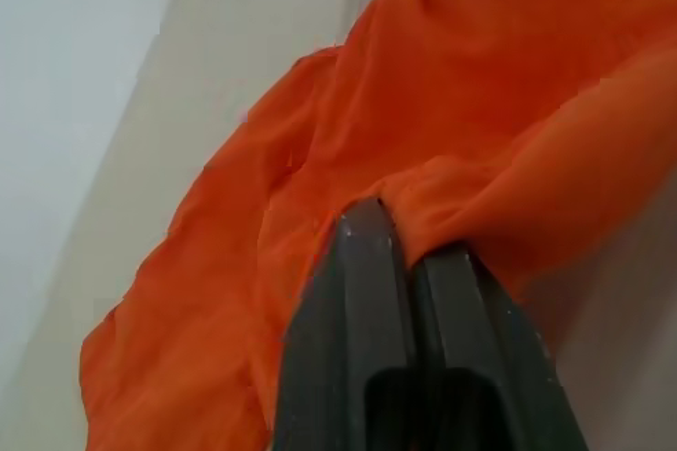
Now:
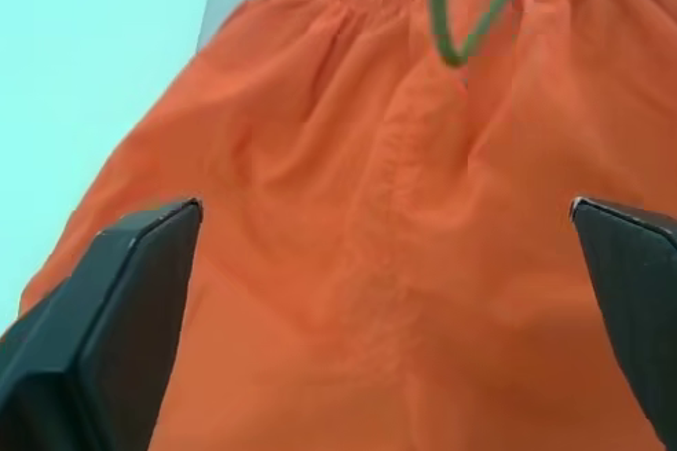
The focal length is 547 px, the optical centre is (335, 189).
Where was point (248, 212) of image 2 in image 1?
hidden
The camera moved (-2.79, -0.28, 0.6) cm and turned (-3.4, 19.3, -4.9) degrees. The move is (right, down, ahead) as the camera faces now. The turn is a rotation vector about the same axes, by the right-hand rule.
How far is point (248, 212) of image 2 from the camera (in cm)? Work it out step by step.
Same point in image 1: hidden, so can't triangulate
Depth by eye ≈ 26.9 cm
